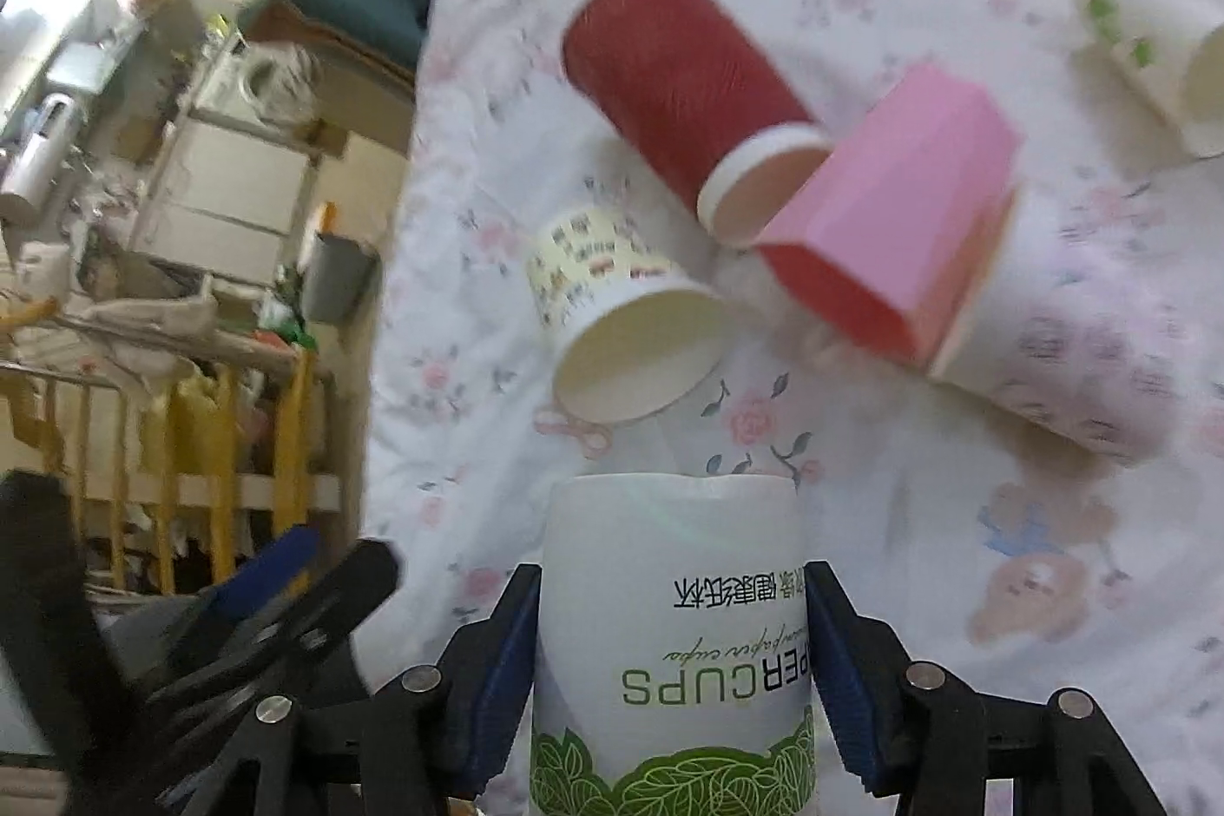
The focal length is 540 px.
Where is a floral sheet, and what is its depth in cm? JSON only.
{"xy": [1010, 536], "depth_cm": 15.0}
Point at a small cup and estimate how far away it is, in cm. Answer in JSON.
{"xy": [634, 332], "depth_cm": 18.4}
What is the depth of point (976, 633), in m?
0.148
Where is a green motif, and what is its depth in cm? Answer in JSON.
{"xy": [706, 795], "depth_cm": 7.6}
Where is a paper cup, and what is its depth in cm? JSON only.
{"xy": [673, 725], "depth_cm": 7.8}
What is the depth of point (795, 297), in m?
0.194
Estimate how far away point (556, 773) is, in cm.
8.4
